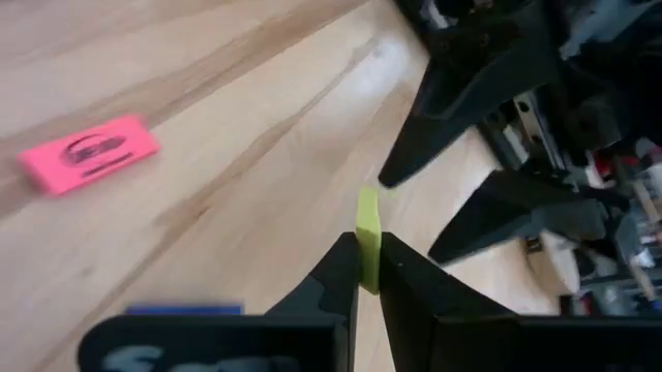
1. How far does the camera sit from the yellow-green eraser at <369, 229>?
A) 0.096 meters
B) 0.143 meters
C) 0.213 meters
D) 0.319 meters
A)
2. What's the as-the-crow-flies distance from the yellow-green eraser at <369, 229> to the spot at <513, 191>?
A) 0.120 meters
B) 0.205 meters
A)
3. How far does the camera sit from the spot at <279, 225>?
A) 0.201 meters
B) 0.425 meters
A)
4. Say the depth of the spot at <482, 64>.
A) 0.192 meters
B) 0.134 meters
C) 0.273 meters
B)
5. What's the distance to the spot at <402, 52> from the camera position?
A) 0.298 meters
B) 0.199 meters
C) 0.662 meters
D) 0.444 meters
D)
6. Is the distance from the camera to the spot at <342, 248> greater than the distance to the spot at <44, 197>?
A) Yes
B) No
B)
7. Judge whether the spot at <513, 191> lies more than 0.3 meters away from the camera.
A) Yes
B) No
B)
